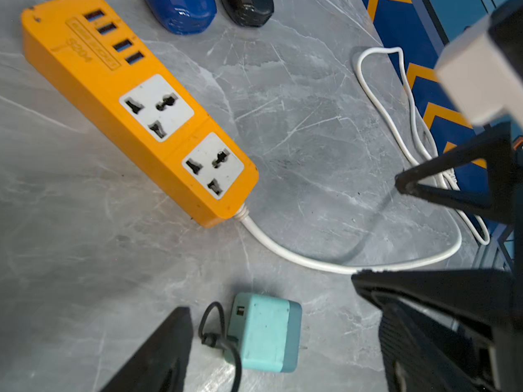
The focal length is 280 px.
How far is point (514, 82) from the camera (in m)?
0.10
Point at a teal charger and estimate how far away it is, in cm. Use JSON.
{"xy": [265, 318], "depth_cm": 18.8}
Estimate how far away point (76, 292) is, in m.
0.15
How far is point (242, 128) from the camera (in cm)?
25.6
